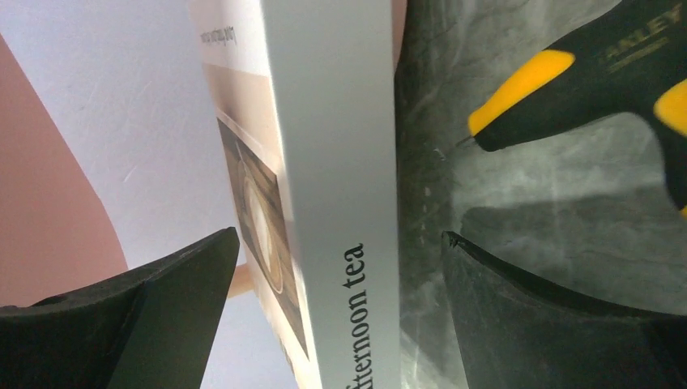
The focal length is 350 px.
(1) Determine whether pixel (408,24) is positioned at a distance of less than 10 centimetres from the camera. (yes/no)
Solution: no
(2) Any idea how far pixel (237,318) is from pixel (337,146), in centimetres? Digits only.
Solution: 56.2
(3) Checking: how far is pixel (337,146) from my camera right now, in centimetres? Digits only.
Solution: 10.1
